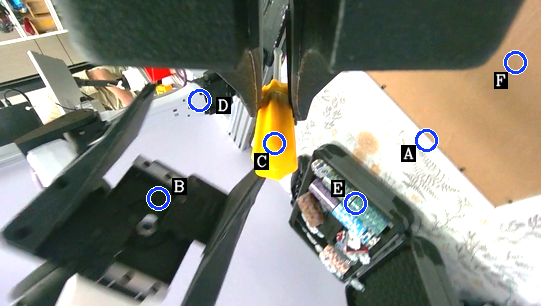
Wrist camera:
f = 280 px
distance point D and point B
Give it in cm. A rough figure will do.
38 cm
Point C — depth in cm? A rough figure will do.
10 cm
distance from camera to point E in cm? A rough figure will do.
49 cm
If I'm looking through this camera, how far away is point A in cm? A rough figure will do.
37 cm
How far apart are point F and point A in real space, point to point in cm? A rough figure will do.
13 cm
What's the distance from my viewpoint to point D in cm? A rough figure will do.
58 cm
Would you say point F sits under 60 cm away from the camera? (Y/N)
Y
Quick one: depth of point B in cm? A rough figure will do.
23 cm
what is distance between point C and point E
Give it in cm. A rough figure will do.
43 cm
